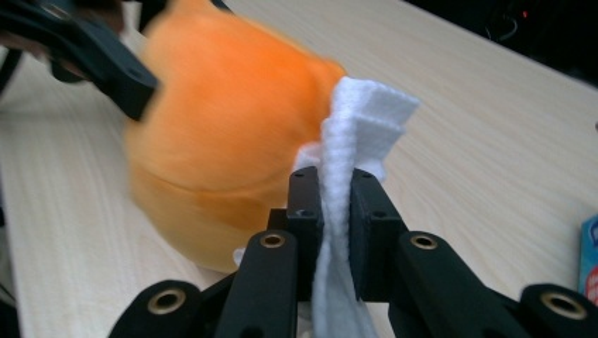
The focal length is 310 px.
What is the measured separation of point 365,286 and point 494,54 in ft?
1.61

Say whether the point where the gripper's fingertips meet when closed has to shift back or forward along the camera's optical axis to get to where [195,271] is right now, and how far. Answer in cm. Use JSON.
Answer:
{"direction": "forward", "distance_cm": 7.6}

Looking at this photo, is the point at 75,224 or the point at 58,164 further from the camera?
the point at 58,164

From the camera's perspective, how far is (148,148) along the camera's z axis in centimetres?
12.6

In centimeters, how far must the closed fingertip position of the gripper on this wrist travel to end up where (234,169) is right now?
3.7

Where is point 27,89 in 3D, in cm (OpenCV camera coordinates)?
(-26.4, -7.8, 29.6)

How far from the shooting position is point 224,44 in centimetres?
12.2

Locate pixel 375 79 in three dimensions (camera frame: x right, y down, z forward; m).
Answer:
(0.091, -0.105, 0.360)

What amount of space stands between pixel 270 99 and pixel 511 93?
36.7cm

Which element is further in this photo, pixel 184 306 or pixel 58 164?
pixel 58 164

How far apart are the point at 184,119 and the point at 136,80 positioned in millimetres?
21

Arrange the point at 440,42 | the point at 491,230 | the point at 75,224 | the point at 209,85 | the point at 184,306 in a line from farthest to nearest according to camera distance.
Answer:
the point at 440,42 > the point at 491,230 > the point at 75,224 > the point at 209,85 > the point at 184,306

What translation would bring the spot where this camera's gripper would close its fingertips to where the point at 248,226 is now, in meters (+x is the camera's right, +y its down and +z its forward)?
(-0.028, 0.016, 0.007)

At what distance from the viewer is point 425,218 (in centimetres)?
22.9

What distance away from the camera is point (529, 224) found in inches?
9.17

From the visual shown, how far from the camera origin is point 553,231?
230 millimetres

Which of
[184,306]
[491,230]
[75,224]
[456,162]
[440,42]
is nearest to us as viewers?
[184,306]

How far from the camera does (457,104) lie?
0.34 metres

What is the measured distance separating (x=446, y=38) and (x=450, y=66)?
92 millimetres

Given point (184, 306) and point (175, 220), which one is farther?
point (175, 220)

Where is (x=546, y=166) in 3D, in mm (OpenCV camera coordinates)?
(228, -2, 280)

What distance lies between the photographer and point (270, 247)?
0.07 meters

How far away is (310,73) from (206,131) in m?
0.04

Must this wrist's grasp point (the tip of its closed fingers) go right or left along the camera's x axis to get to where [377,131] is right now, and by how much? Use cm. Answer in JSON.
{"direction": "right", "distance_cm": 2.0}

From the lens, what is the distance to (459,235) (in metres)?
0.22

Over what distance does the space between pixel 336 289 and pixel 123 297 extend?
5.92 inches

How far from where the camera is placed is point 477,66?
0.41m
